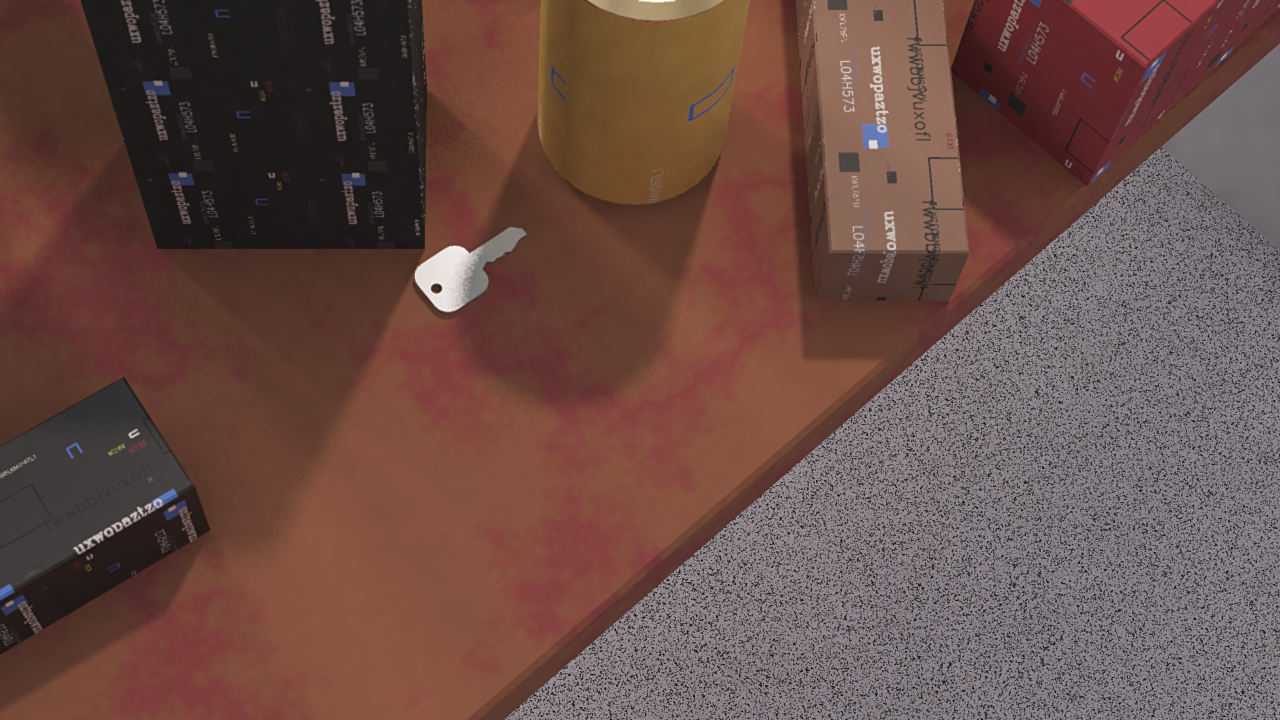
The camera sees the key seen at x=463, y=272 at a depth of 73.6 centimeters.
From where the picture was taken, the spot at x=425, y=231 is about 74.5 centimeters away.
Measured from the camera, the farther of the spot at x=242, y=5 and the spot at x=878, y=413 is the spot at x=878, y=413.
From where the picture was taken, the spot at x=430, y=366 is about 72.4 centimeters away.
